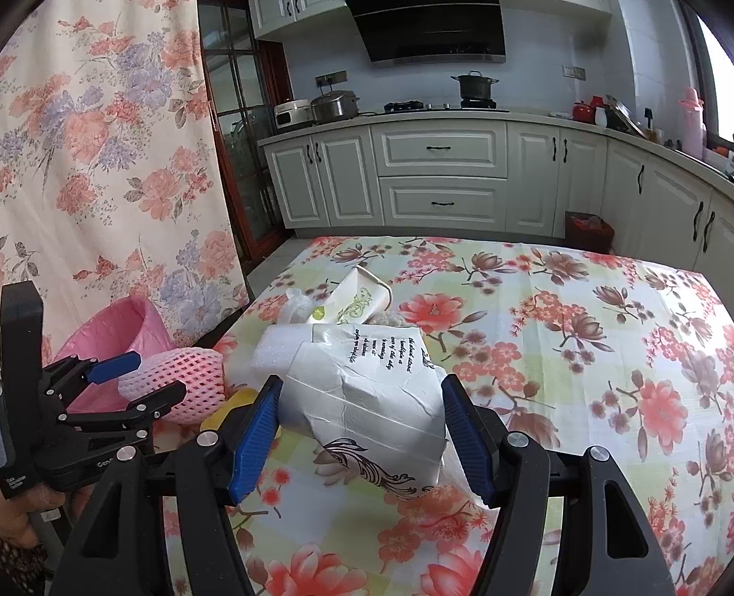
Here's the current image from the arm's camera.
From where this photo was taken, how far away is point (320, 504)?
Approx. 18.1 cm.
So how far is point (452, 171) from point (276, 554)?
Approx. 166.2 cm.
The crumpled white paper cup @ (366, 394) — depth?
Approx. 9.7 cm.
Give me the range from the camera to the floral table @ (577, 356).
Approx. 24.3 cm.
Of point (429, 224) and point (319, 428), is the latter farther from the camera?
No.
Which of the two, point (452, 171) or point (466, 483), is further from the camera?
Point (452, 171).
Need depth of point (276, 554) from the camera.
Approx. 14.7 cm.
